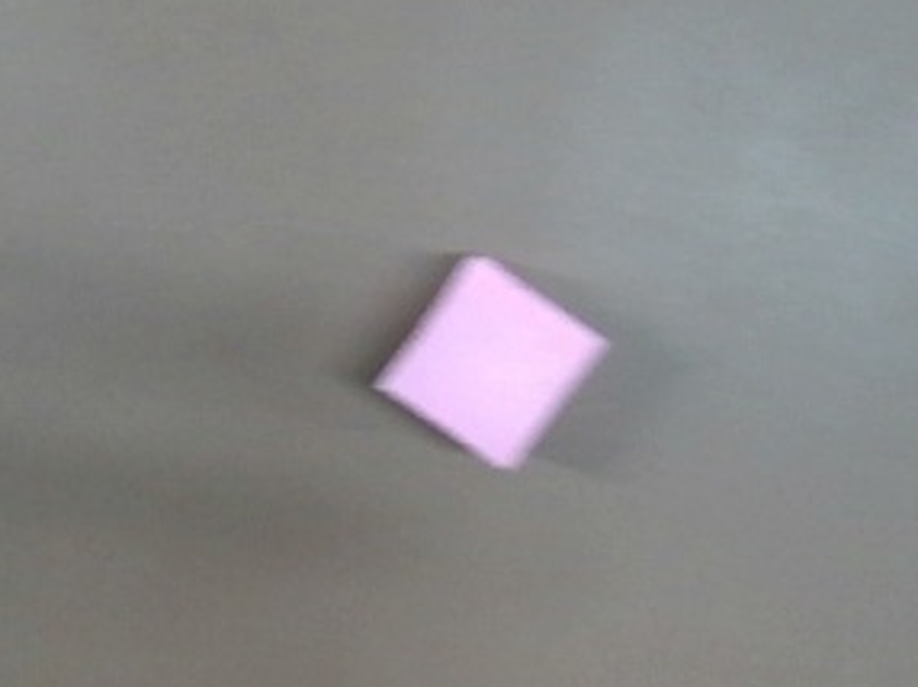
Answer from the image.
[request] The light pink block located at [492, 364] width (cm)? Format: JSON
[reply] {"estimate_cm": 6.2}
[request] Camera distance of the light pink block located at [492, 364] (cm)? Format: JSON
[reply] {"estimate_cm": 47.8}
